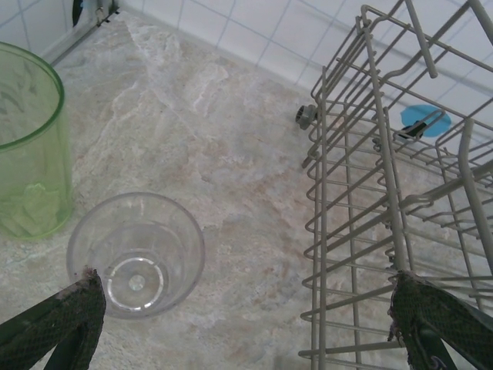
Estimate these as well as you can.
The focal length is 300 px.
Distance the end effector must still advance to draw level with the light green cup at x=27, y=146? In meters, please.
0.076 meters
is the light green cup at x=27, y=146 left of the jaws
yep
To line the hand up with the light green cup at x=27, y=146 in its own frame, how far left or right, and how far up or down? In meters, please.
left 0.114 meters, then up 0.020 meters
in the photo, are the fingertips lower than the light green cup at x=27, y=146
yep
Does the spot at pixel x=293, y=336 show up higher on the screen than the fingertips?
nope
